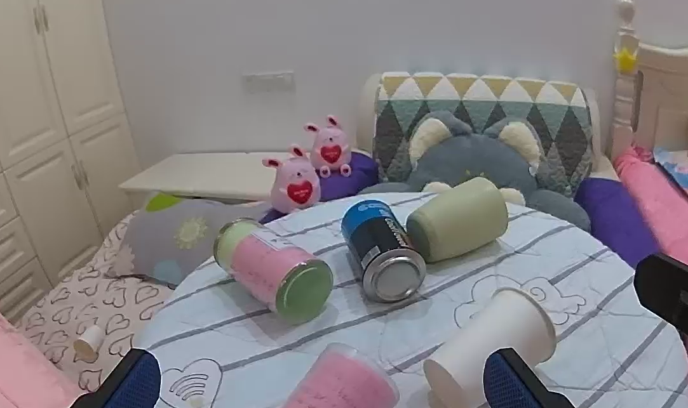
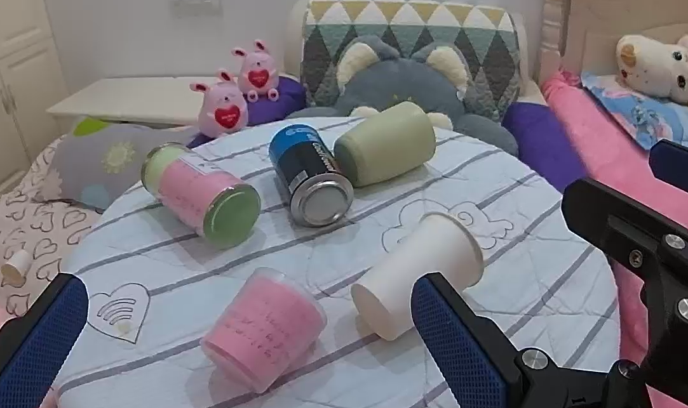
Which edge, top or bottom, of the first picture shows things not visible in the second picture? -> top
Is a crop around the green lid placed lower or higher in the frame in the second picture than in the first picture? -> higher
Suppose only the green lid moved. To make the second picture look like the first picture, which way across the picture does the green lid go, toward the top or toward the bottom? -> toward the bottom
